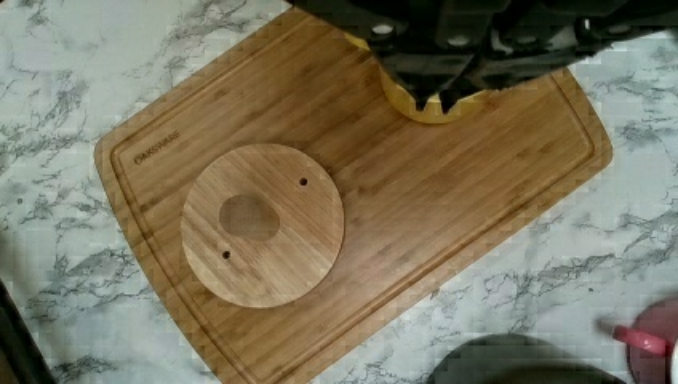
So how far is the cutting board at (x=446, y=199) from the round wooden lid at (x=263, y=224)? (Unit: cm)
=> 17.0cm
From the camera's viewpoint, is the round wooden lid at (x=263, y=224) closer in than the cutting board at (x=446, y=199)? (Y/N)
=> Y
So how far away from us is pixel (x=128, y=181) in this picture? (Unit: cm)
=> 46.7cm
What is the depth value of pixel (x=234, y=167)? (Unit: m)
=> 0.435m
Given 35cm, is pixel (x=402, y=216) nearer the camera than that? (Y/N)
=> N
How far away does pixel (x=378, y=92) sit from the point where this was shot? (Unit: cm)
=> 46.1cm
